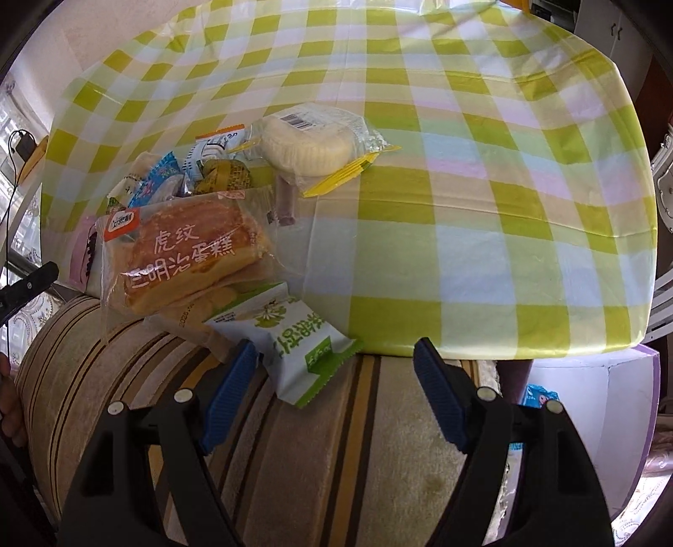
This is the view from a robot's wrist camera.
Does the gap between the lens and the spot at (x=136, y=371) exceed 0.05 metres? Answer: Yes.
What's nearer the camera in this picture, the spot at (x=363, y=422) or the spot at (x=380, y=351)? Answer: The spot at (x=363, y=422).
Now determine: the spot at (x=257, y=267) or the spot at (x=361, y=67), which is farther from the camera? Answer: The spot at (x=361, y=67).
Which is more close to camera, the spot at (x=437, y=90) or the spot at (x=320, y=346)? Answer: The spot at (x=320, y=346).
